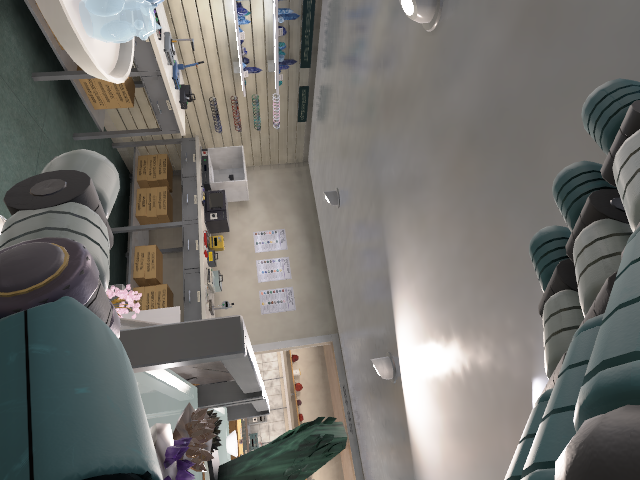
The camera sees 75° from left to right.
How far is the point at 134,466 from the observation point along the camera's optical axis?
0.284 feet

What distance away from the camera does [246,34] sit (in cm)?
347.3

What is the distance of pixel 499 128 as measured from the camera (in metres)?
1.160

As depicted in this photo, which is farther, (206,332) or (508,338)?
(508,338)

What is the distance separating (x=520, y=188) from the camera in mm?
1096

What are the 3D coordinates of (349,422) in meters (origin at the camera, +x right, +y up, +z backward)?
(0.275, -1.699, -3.890)

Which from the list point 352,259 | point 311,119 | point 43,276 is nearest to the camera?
point 43,276

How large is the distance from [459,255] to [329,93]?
2373 mm

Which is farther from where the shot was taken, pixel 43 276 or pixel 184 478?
pixel 184 478

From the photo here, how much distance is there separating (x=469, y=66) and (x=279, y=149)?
3.760 metres

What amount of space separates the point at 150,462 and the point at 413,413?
2.302m

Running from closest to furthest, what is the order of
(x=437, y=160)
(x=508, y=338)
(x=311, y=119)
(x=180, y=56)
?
(x=508, y=338), (x=437, y=160), (x=180, y=56), (x=311, y=119)

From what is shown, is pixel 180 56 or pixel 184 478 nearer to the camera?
pixel 184 478

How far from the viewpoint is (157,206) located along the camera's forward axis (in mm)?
4205

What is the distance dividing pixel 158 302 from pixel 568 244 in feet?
13.006

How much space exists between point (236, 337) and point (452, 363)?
1.435 meters

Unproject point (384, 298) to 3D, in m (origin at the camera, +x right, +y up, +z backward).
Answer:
(0.382, -0.346, -2.474)

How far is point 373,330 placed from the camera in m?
2.820

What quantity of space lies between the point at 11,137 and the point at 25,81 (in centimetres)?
49.0

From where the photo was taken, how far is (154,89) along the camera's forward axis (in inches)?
121.42

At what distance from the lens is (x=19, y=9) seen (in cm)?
277.3

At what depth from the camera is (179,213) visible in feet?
15.505

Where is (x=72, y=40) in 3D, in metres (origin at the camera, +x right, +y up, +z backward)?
(-0.157, 0.126, -0.265)
